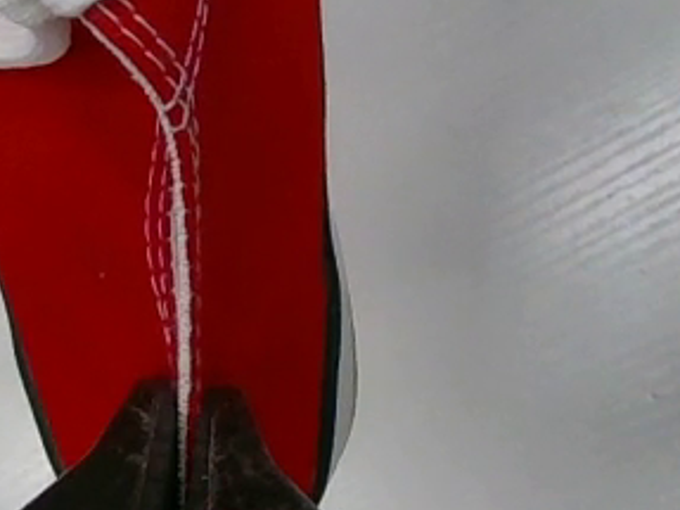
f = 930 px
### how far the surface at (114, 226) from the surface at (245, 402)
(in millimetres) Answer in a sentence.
The straight-line distance between the surface at (114, 226) and the surface at (245, 402) is 33 millimetres.

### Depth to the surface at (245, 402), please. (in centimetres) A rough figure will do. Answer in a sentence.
The distance from the camera to the surface at (245, 402) is 13 centimetres.

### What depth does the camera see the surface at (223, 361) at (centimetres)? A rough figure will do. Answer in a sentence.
In this image, the depth of the surface at (223, 361) is roughly 13 centimetres.

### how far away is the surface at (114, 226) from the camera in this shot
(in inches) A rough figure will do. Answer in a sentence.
The surface at (114, 226) appears at a camera distance of 5 inches.

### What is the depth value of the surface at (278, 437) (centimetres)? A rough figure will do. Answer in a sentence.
Along the camera's viewing axis, the surface at (278, 437) is 15 centimetres out.

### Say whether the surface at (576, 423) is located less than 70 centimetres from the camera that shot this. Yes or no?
Yes.

